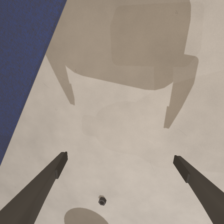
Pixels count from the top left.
what is distance of the nut seen at <102, 201> to the camera
(in m) Leave out the unit.
0.196
what is distance of the spot at pixel <162, 9> to the camera
(in m) Leave out the unit.
0.116
what is distance of the spot at pixel <196, 144> to the camera
(in m) Leave out the unit.
0.141
what is distance of the spot at pixel <147, 116> to the camera
(in m) Leave out the unit.
0.145
